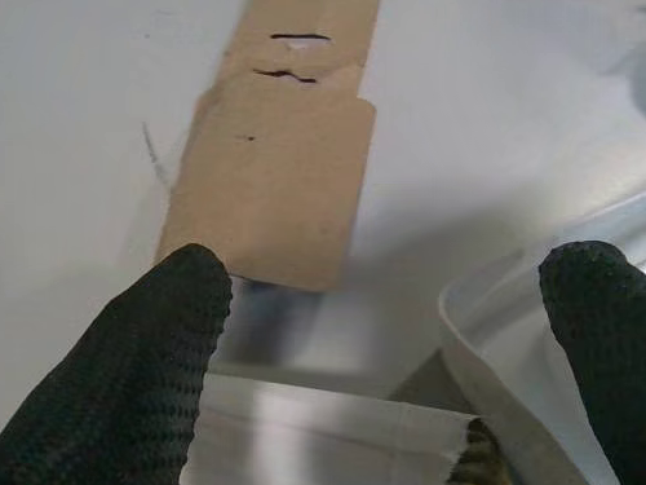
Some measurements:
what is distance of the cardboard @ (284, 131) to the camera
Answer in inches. It's about 7.0 inches away.
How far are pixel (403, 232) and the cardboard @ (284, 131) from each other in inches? roughly 2.2 inches
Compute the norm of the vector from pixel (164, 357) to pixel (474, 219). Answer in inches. approx 4.2 inches
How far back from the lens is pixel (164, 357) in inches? Somewhere near 2.9 inches.
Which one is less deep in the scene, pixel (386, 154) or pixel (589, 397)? Pixel (589, 397), it seems.
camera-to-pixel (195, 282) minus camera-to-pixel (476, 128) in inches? Around -3.1 inches, I think.
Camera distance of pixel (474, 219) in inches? Roughly 6.0 inches from the viewpoint.
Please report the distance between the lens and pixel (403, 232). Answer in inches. It's 6.1 inches away.
